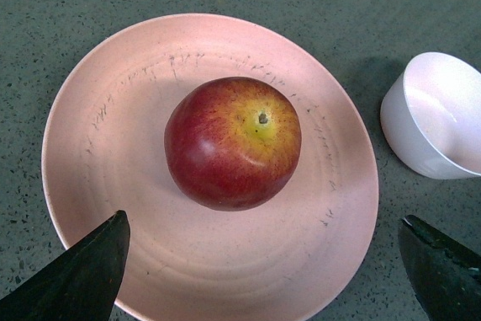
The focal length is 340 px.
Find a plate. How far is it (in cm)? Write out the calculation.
Position in the image: (211, 275)
Opposite edges: (97, 46), (326, 305)
Size in the image = sqrt((326 - 97)**2 + (305 - 46)**2) = 346 px
Real size ~ 21.6 cm
Depth = focal length * real size / size in the image = 340 * 21.6 / 346 = 21.2 cm
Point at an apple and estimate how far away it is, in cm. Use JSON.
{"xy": [234, 137], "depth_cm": 16.8}
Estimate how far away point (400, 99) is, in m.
0.272
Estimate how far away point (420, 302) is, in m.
0.091
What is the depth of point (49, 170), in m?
0.181
